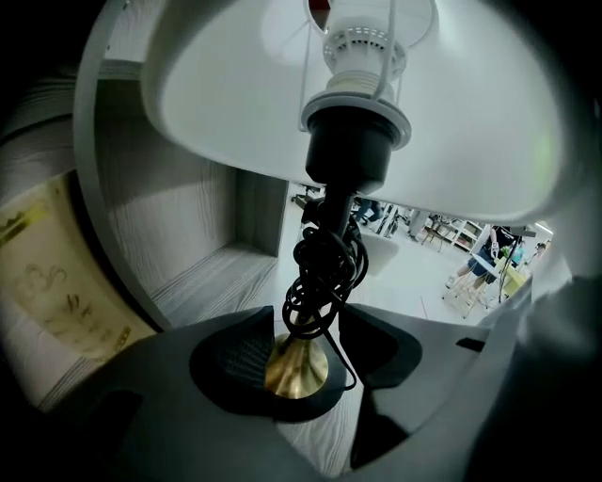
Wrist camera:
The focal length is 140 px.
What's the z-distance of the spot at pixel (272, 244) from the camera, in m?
0.342 m

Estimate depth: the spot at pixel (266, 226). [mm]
323 mm

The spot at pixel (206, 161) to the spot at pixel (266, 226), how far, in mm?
183 mm

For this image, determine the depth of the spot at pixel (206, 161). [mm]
208 mm

